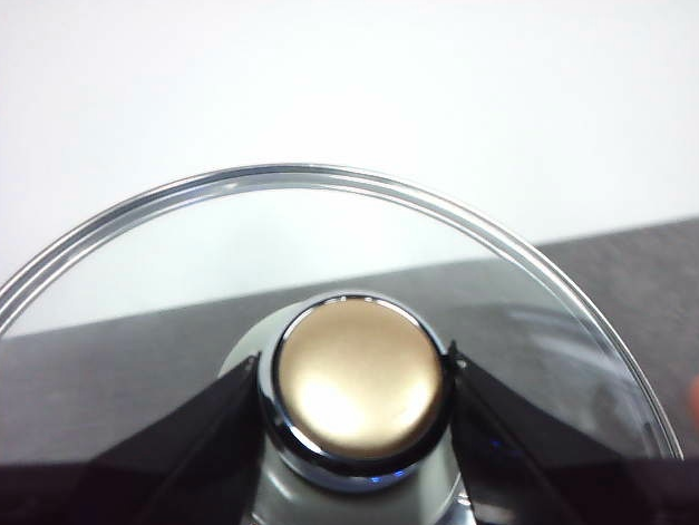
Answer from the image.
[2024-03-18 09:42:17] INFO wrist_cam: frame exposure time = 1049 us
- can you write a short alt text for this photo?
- a close-up of a clear glass lid with a round gold-topped knob, held between dark gripper fingers.
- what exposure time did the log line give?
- the log gives an exposure time of 1049 us.
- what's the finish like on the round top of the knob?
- smooth and shiny gold
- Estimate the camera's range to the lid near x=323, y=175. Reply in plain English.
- Its depth is about 26.0 centimetres.
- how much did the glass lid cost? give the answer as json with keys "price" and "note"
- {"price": null, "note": "can't tell the price from the photo"}
